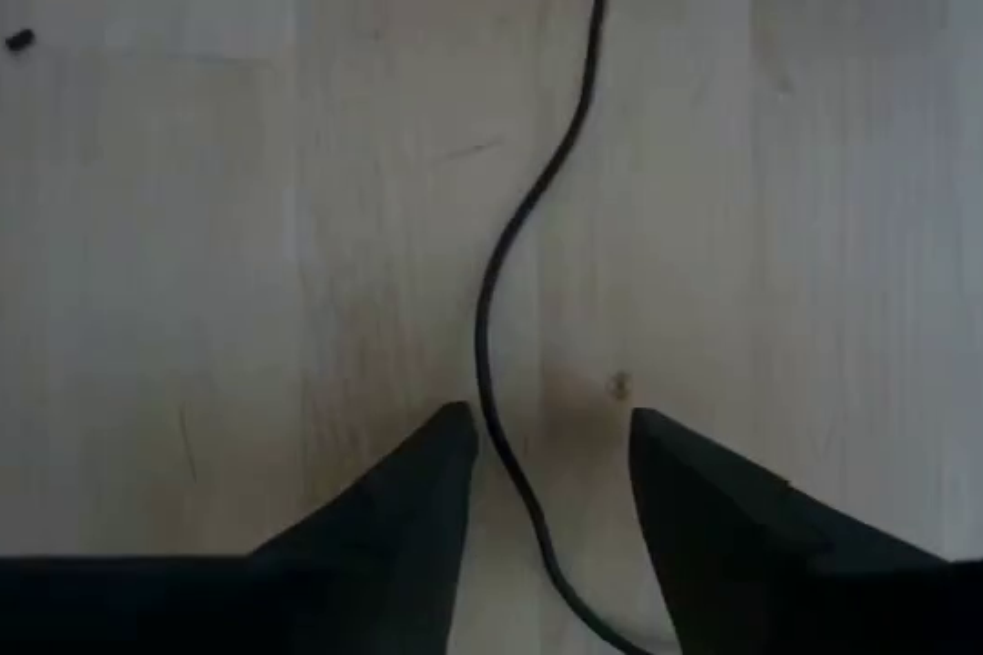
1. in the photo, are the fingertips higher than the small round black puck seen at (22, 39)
no
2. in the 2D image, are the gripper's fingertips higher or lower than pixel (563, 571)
higher
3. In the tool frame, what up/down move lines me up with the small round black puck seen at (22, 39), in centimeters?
up by 6.6
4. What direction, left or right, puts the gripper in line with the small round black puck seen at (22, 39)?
left
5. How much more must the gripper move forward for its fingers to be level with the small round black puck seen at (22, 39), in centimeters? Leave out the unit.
0.8
